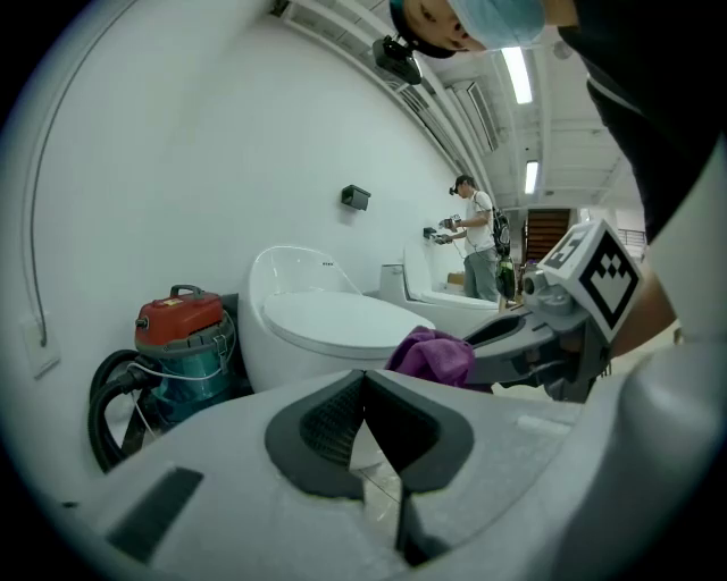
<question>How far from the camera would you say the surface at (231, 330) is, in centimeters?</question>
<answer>Estimated at 47.8 centimeters.</answer>
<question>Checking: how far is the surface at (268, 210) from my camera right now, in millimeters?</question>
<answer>Maybe 786 millimeters.</answer>
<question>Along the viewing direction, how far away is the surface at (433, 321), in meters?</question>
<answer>About 0.923 meters.</answer>
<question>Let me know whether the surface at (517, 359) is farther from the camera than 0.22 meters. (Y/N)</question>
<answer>N</answer>
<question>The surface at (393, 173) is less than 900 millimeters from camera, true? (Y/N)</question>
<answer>N</answer>
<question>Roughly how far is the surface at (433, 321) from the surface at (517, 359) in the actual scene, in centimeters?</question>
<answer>Around 87.5 centimeters, point to point.</answer>
